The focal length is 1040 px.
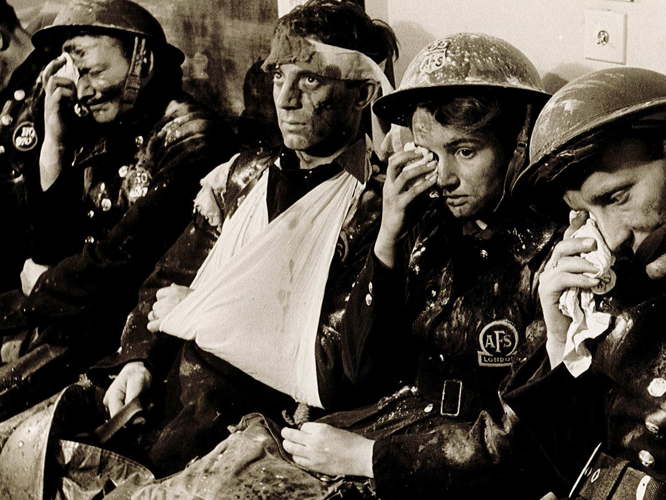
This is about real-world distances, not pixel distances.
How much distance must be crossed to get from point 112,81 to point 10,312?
2.62 ft

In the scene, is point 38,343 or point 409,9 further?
point 38,343

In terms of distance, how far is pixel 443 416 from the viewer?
2.23 metres

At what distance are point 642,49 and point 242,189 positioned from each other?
109 centimetres

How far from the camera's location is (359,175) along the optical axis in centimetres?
250

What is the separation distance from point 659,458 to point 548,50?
90cm

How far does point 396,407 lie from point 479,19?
2.92 ft

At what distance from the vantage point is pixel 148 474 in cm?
266

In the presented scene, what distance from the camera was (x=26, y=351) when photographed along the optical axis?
3141 millimetres

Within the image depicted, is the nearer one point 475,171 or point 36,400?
point 475,171

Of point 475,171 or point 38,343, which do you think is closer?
point 475,171

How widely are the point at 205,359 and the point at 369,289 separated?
594mm

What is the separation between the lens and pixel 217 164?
279 cm

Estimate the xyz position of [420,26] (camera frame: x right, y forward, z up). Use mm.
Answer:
(209, 2491, 535)

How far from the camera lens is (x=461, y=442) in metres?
2.17

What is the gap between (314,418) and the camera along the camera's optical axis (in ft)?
8.19

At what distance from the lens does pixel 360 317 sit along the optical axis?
2.31 m

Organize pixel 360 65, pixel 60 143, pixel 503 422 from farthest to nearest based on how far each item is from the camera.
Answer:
pixel 60 143
pixel 360 65
pixel 503 422

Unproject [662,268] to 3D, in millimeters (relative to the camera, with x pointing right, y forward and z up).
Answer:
(588, 1839, -33)

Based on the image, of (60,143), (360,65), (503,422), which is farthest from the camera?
(60,143)

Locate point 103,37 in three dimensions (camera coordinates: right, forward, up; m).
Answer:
(-0.64, 2.91, 0.59)

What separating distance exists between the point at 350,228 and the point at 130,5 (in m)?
0.98

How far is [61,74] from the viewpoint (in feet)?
9.85
